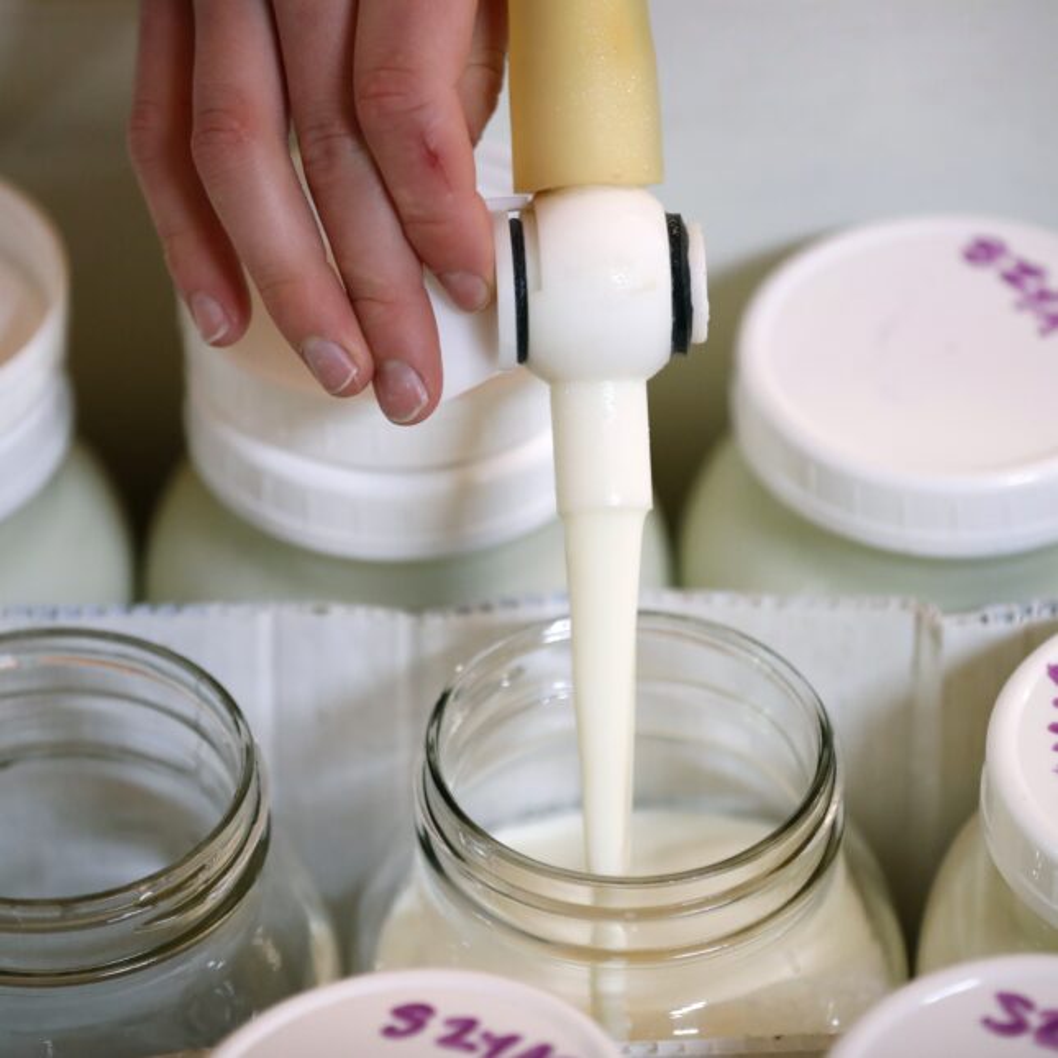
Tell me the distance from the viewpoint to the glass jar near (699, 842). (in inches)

It's roughly 23.2 inches from the lens.

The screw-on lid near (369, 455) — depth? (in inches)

Roughly 23.4 inches.

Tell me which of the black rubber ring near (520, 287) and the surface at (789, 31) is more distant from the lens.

The surface at (789, 31).

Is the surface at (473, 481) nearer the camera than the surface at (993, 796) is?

no

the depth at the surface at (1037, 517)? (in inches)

23.8 inches, roughly.

